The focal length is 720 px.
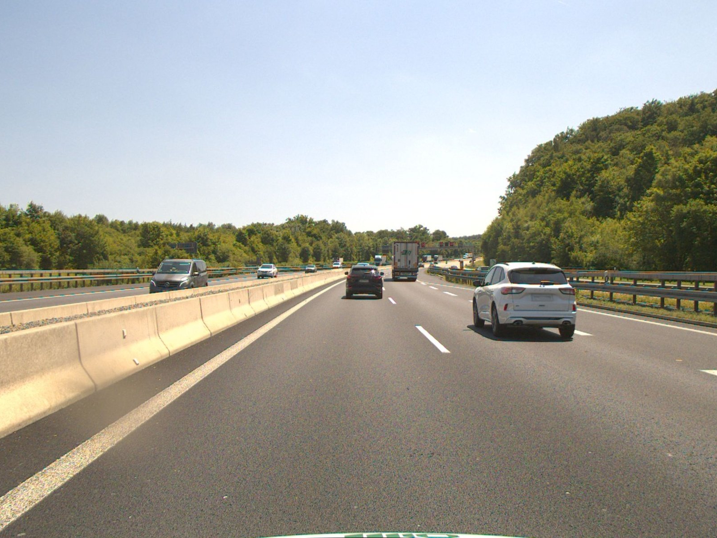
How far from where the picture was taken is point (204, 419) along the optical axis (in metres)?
7.27

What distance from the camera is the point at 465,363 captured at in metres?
11.6

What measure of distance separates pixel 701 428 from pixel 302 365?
6.15 meters

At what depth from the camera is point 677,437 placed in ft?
21.8

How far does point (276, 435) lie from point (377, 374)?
12.7 feet

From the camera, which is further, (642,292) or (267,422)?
(642,292)

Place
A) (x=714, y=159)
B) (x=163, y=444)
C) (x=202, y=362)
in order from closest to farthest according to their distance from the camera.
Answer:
1. (x=163, y=444)
2. (x=202, y=362)
3. (x=714, y=159)

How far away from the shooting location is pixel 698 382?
390 inches

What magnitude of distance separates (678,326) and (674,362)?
876 cm

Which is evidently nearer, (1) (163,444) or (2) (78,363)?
(1) (163,444)

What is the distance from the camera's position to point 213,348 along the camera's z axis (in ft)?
44.9

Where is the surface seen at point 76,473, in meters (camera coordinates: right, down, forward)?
(-2.09, 1.44, 5.37)

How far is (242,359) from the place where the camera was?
11964 millimetres

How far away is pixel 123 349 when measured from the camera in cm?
1021

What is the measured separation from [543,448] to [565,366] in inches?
211

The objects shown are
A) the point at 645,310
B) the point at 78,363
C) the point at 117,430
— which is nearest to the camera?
the point at 117,430

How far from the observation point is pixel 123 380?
9.58 meters

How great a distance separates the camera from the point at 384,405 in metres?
8.08

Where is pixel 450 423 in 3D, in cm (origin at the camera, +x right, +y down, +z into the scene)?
(92, 147, 724)

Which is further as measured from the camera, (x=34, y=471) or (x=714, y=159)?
(x=714, y=159)

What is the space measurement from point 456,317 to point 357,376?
12426mm

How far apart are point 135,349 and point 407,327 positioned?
8957 mm

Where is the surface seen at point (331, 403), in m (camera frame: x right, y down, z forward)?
(-0.30, 1.43, 8.06)
